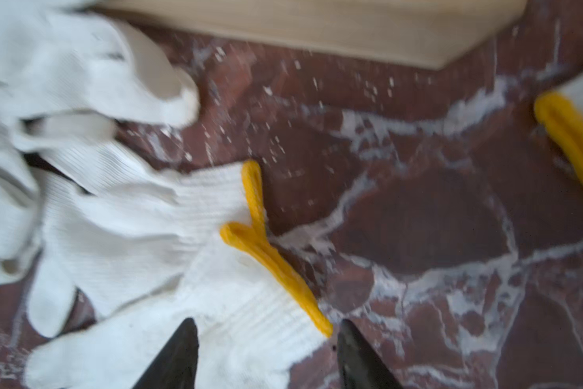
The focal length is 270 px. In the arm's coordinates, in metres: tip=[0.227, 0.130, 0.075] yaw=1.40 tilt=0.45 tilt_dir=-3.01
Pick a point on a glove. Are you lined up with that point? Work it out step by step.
Glove: pixel (248, 300)
Where the gripper would land: (278, 279)
Offset right in the image ≈ -0.017 m
Offset up in the image ≈ -0.013 m
Image right, in the arm's axes = (cos(yaw), sin(yaw)) = (cos(1.40), sin(1.40)) = (0.170, 0.985)
Image up, in the arm's axes = (-sin(yaw), cos(yaw)) = (-0.985, 0.170)
Move = offset right · image right + offset up · image up = -0.017 · (0.170, 0.985) + (-0.013) · (-0.985, 0.170) = (0.010, -0.019) m
Goal = tip + move = (0.227, 0.130) + (0.010, -0.019) = (0.237, 0.111) m
Distance to move = √(0.010² + (-0.019)²) = 0.021 m
Lined up (within 0.02 m)? 0.021 ≥ 0.02, so no
